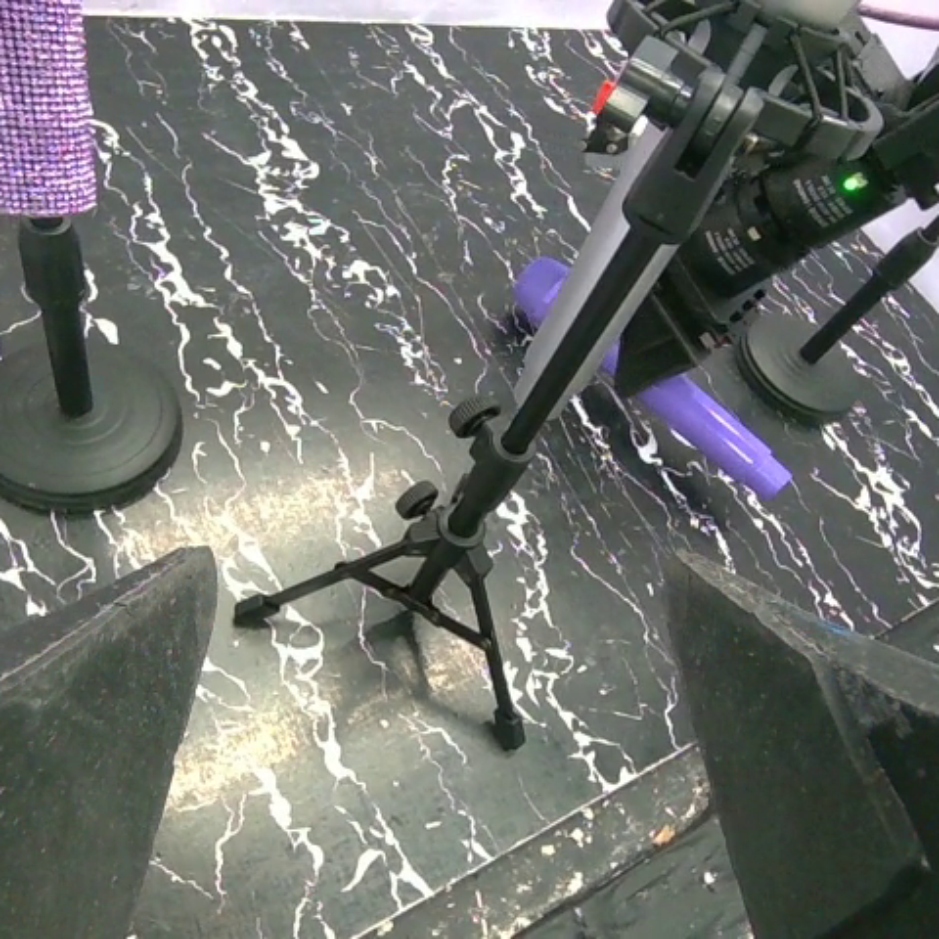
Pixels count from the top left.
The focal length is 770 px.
(1) teleop check: sideways distance from claw to the round-base stand seen at [79, 427]?
Solution: 19.9 centimeters left
(2) I'm aiming for the glittery purple microphone seen at [20, 100]: left or right from here?
Solution: Left
(3) Is the round-base stand seen at [79, 427] beyond where the jaws end up after a 30 centimeters advance along their pointing direction?
Solution: No
(4) For this image, determine the depth of the glittery purple microphone seen at [20, 100].
Solution: 21.3 centimeters
(5) In gripper-forward terms, how far away is the tripod stand seen at [464, 531] from the tips?
Solution: 11.8 centimeters
(6) How much lateral travel brings the tool tip in line with the tripod stand seen at [464, 531]?
Solution: 0.8 centimeters right
